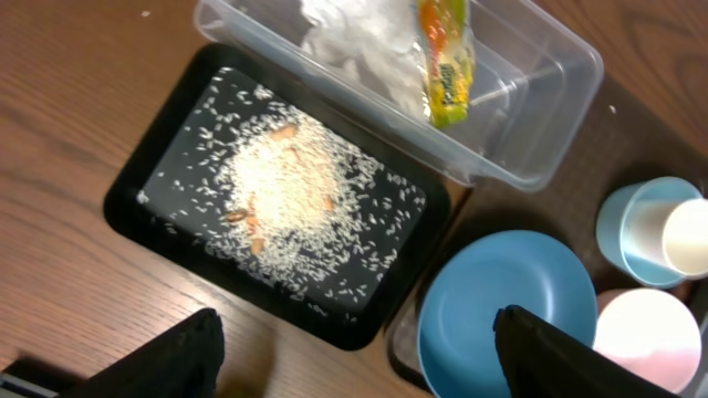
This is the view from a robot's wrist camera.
1. The black tray at (365, 325) closer than 60 cm to the lens?
yes
2. Quick one: depth of the green-and-orange wrapper at (444, 55)?
about 33 cm
3. More than 32 cm between the camera and the surface at (586, 178)?
yes
4. What distance separates the white napkin at (354, 32) from the camera?
about 33 cm
